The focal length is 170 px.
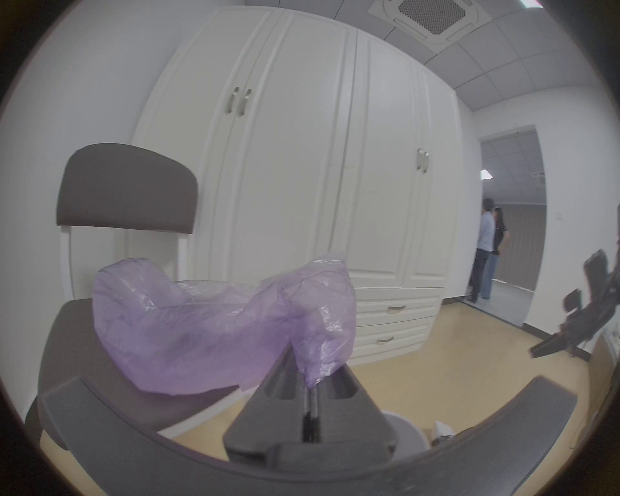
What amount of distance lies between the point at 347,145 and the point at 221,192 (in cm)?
47.0

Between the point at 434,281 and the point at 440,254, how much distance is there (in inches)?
5.96

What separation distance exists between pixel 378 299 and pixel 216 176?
0.781 meters

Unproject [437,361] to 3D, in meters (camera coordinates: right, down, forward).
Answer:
(0.781, 0.692, 0.744)

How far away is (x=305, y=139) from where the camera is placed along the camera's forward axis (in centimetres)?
50.9

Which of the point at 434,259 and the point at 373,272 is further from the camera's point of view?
the point at 434,259

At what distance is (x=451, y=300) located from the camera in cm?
172.7

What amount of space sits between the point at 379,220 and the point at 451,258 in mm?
586

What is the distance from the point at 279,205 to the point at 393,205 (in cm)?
45.6

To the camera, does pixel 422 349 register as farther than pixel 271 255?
Yes

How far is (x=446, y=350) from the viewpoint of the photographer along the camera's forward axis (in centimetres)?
83.6

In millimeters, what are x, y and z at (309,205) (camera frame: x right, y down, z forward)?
(-1, -145, 551)

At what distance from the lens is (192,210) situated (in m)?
0.419

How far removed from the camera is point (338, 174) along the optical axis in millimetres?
556

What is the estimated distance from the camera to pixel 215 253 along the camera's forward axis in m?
0.501

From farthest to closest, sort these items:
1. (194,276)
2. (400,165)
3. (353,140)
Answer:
(400,165), (353,140), (194,276)

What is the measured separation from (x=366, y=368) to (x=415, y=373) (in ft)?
0.932

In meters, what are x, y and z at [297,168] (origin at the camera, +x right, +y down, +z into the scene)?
(-0.039, -0.266, 0.521)

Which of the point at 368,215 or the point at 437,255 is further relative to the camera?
the point at 437,255

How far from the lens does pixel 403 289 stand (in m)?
0.718

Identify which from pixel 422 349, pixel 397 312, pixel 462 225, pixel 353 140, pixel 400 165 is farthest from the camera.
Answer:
pixel 462 225

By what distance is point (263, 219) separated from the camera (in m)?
0.523

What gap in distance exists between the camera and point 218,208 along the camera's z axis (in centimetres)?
48.1
